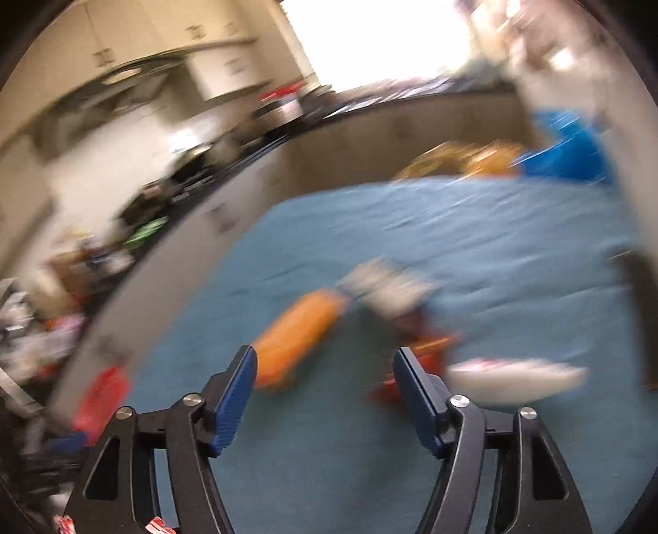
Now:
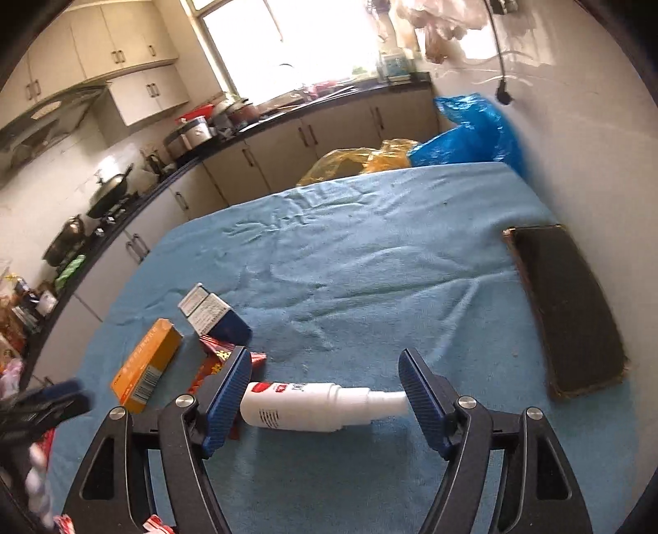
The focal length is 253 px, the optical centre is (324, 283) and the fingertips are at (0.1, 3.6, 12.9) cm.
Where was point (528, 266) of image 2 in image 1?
[637, 288]
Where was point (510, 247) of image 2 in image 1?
[623, 269]
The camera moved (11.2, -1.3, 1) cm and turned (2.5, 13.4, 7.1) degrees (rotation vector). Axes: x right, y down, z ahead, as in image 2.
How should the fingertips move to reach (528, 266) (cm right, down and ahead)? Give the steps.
Same point in image 1: (637, 288)
Lens distortion: too large to triangulate
Depth ≈ 15.9 cm
Right of the camera ≈ 17.0 cm
Down from the camera ≈ -1.4 cm
From the fingertips = (right, down, depth) − fingertips = (17.0, -1.4, 15.9) − (0.1, 3.6, 12.9) = (16.9, -5.0, 3.0) cm
Between the fingers? no
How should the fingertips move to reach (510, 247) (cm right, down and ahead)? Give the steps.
Same point in image 1: (623, 269)
Lens distortion: too large to triangulate
Depth ≈ 17.8 cm
Right of the camera ≈ 16.6 cm
Down from the camera ≈ -3.3 cm
From the fingertips = (right, down, depth) − fingertips = (16.6, -3.3, 17.8) − (0.1, 3.6, 12.9) = (16.5, -6.9, 4.9) cm
Between the fingers? no
